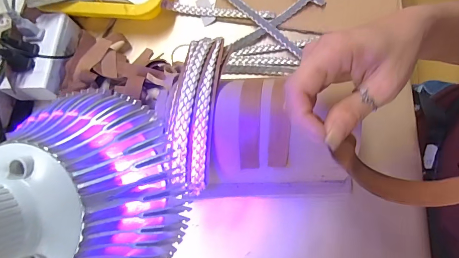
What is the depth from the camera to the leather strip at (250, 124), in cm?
31.0
